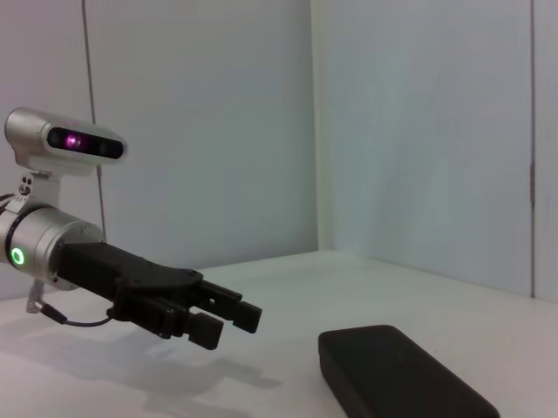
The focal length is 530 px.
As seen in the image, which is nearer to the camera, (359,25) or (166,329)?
(166,329)

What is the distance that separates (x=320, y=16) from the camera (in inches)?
33.11

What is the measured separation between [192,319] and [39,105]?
469 millimetres

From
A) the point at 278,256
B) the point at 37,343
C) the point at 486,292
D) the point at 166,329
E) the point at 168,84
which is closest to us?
the point at 166,329

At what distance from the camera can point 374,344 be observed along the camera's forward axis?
413 millimetres

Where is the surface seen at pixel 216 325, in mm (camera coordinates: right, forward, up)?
(-44, 339, -73)

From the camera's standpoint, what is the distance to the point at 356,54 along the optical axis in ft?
2.589

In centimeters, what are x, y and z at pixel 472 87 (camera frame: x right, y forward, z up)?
(22.0, 62.8, 14.7)

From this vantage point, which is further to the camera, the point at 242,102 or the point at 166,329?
the point at 242,102

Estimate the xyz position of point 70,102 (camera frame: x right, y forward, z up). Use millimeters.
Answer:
(-279, 692, 142)

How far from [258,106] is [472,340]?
495 millimetres

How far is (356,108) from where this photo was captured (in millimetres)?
810

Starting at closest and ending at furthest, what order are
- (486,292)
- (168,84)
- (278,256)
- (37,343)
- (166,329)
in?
(166,329) → (37,343) → (486,292) → (168,84) → (278,256)

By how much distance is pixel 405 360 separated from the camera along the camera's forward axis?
384 millimetres

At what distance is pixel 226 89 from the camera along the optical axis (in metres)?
0.800

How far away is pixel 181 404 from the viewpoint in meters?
0.390

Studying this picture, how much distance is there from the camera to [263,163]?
855 millimetres

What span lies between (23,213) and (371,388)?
27.5cm

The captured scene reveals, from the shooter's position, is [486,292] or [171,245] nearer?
[486,292]

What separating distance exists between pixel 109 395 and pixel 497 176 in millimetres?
472

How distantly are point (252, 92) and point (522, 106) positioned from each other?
0.401 m

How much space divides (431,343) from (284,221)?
1.456ft

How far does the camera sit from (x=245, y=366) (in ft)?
1.491
